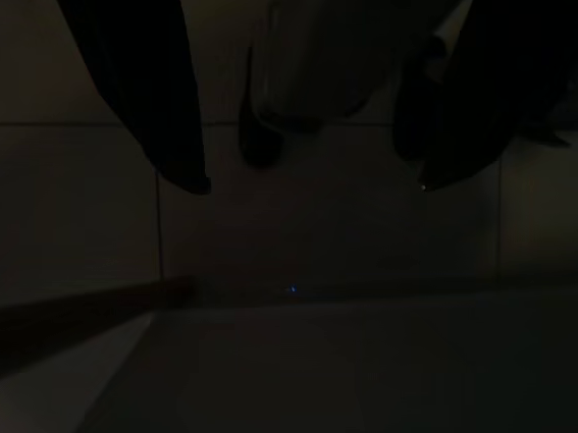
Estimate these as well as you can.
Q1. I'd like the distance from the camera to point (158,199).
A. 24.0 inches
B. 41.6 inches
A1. A

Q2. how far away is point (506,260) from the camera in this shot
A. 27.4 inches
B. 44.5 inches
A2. A

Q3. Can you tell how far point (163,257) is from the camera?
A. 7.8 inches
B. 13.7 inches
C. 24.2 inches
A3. C

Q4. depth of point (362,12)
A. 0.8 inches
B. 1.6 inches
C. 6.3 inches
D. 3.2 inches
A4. C

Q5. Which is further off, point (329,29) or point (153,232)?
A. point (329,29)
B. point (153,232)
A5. B

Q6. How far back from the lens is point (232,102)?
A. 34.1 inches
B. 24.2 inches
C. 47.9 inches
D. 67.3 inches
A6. B

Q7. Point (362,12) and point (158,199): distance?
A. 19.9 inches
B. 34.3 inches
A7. A

